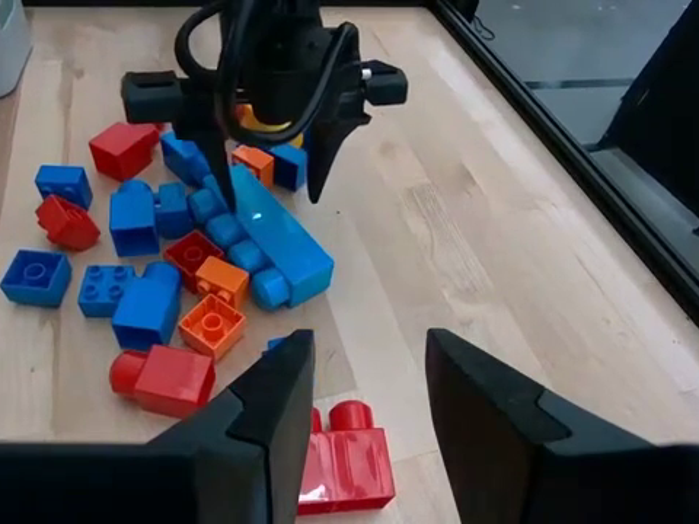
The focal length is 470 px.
Query: How far apart are the jaw tips and the small blue block at 107,281? Answer in a sentence.
Result: The gap from the gripper tips to the small blue block at 107,281 is around 269 mm.
Query: Am I, at my fingertips, closer than 100 mm to the red one-stud block at 165,376? True or false?
Result: false
